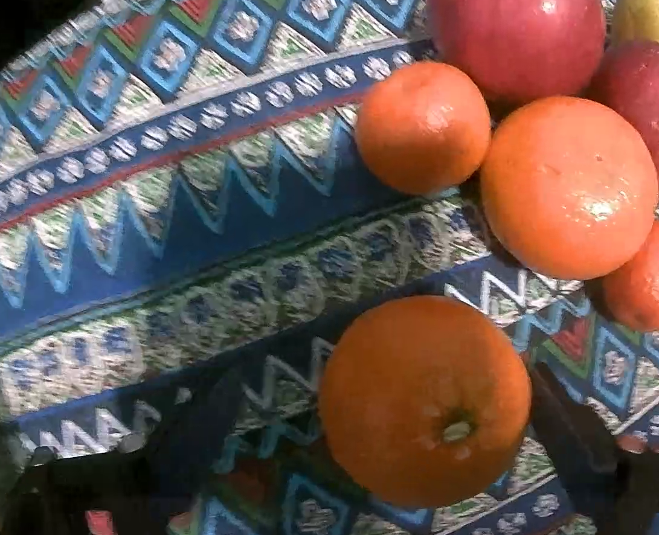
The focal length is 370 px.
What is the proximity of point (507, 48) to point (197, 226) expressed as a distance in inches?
5.04

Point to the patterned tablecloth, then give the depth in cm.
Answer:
[153, 230], 13.3 cm

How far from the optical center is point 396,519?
11.9 centimetres

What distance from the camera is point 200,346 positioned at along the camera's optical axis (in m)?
0.13

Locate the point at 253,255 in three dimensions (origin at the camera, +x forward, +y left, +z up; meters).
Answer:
(0.135, 0.028, 0.004)

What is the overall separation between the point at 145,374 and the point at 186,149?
0.09m

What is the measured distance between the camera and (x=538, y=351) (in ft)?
0.43

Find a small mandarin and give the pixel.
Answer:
(652, 278)

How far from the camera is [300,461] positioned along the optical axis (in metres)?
0.12

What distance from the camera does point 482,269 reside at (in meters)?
0.14

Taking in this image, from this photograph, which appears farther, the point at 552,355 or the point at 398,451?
the point at 552,355

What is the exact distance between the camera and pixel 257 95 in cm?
14.2

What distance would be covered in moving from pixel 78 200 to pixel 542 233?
0.17 metres

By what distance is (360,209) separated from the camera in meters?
0.14

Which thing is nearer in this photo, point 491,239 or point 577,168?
point 577,168

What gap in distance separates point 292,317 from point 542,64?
0.413 feet

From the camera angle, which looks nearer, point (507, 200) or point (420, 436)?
point (420, 436)

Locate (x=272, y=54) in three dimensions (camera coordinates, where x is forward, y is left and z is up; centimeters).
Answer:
(14.3, 2.8, 9.3)

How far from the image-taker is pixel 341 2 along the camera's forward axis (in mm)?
140
